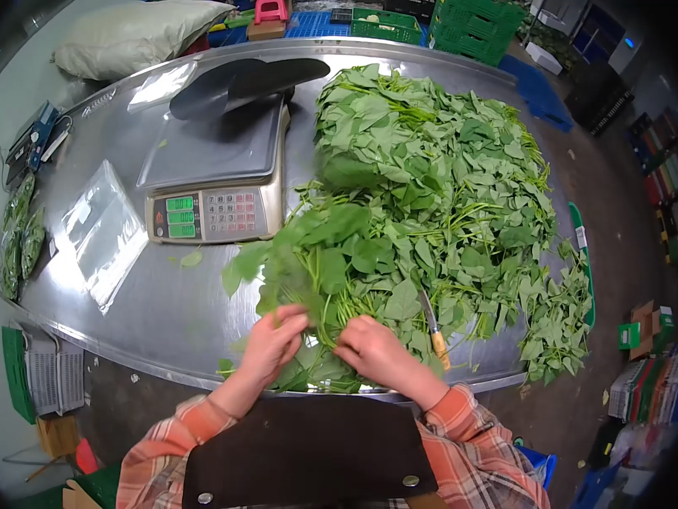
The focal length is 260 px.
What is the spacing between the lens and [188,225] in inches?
19.25

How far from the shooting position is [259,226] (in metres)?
0.49

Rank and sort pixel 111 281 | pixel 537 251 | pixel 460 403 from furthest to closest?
pixel 111 281 > pixel 537 251 > pixel 460 403

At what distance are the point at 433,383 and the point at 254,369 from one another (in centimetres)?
23.8

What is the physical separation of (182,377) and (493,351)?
66.4cm

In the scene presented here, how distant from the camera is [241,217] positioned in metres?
0.48

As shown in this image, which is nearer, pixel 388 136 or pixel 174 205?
pixel 388 136

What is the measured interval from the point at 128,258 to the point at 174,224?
0.18 metres

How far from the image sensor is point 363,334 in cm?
32.9

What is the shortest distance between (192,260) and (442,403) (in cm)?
55.1

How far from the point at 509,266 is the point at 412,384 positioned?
0.35 meters

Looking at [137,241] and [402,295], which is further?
[137,241]

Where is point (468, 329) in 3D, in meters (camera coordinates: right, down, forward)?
(0.287, 0.164, 0.509)

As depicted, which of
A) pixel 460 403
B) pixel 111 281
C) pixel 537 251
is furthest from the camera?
pixel 111 281

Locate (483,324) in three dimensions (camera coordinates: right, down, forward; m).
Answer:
(0.313, 0.149, 0.487)

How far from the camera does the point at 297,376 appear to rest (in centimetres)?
43.5

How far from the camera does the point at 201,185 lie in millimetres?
468

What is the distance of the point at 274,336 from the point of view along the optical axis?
1.055ft

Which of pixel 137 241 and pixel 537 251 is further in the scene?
pixel 137 241

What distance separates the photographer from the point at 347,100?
1.393ft

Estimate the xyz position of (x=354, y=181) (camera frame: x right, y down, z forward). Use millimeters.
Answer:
(29, -132, 461)

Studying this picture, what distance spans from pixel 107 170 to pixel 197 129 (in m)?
0.39

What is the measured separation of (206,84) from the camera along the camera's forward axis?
1.486 feet
